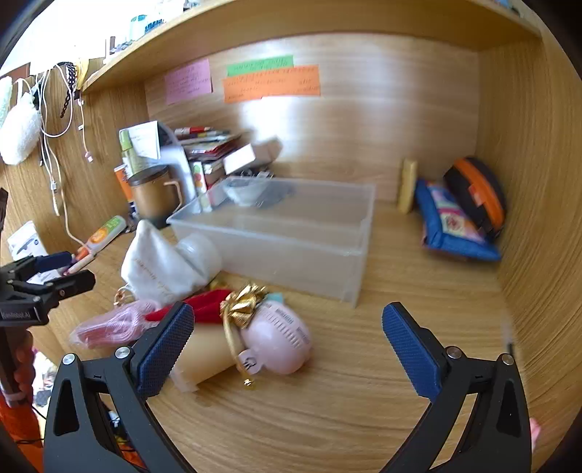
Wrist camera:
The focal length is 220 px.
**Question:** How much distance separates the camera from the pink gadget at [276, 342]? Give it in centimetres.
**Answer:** Estimated at 15.1cm.

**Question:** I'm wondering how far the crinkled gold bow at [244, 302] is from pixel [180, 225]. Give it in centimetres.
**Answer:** Estimated: 16.3cm.

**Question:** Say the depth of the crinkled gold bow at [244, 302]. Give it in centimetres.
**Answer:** Depth: 16.5cm.

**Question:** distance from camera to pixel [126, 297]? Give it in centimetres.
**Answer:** It's 25.8cm away.

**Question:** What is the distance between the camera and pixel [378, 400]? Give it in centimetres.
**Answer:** I'd say 14.4cm.

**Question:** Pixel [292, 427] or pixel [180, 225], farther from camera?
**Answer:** Looks like pixel [180, 225].

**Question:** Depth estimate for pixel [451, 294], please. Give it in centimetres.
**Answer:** It's roughly 22.3cm from the lens.

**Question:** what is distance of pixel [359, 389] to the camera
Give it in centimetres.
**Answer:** Close to 15.7cm.

